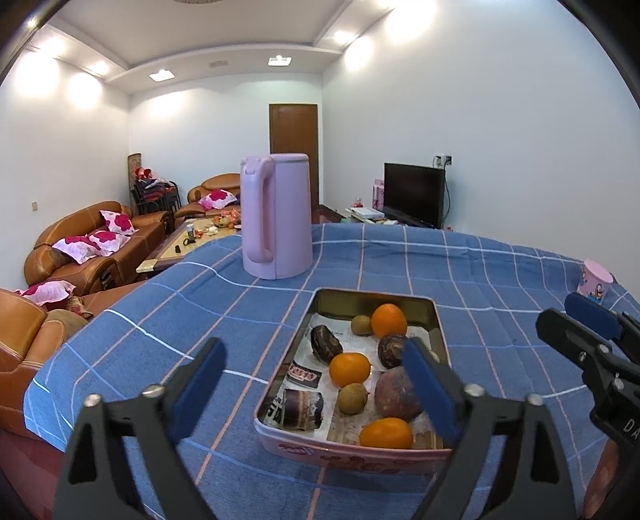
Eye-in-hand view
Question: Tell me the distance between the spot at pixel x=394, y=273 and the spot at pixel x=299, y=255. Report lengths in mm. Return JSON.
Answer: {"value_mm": 178}

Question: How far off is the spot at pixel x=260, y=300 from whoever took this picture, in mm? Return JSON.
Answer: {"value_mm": 363}

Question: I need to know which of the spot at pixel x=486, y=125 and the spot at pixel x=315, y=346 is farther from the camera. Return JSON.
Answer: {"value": "spot at pixel x=486, y=125"}

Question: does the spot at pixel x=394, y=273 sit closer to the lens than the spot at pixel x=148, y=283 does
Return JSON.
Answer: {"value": false}

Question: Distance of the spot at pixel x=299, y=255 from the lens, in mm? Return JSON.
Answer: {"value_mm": 437}

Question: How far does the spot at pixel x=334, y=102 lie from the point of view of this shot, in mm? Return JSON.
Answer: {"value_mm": 3184}

